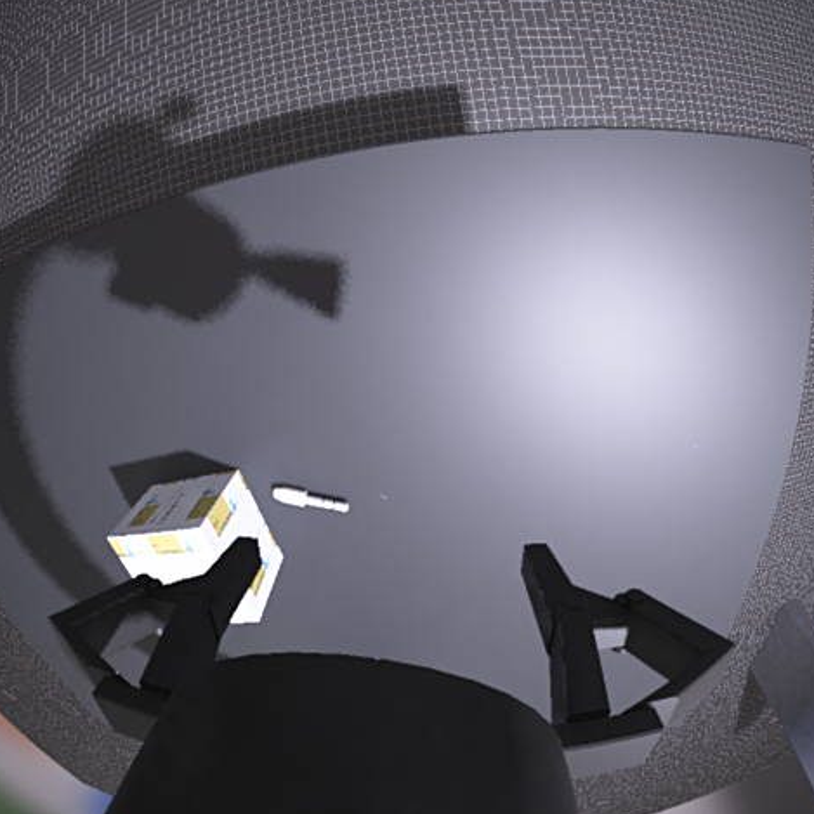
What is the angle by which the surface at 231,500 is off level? 90°
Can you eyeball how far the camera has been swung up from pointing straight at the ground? 23°
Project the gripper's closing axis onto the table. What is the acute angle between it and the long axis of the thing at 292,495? 11°
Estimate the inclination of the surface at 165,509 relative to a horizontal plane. 90°
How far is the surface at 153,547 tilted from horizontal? 0°
